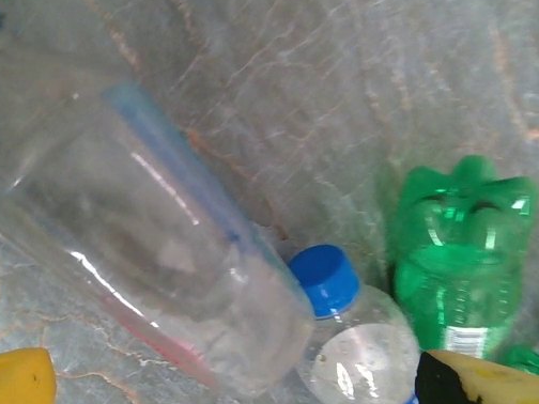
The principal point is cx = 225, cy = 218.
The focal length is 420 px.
Taking the point where the gripper's fingers meet when closed as the origin, give the x, y, z location of the green bottle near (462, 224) in cm along the camera axes, x right, y down, z forward.
=> 10.1, -3.2, 8.7
